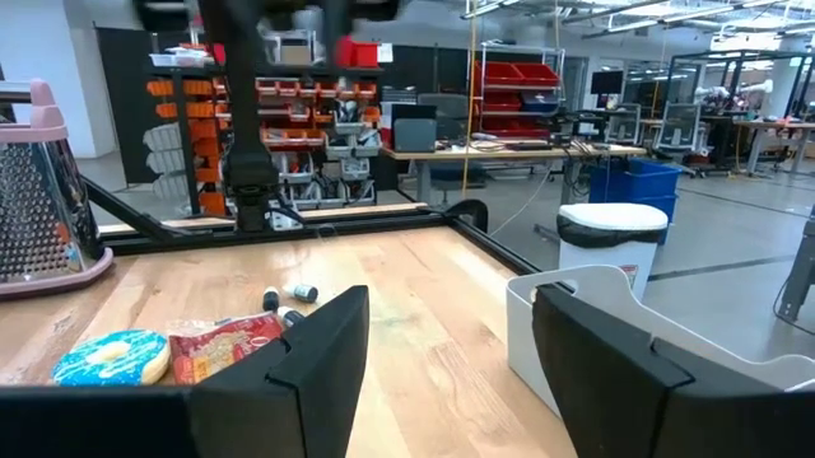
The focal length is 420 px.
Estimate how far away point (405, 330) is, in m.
0.45
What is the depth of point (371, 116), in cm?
223.8
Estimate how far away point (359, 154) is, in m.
2.17
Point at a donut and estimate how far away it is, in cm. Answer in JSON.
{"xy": [122, 358], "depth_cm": 35.0}
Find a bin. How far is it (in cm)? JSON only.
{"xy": [609, 233], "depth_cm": 162.5}
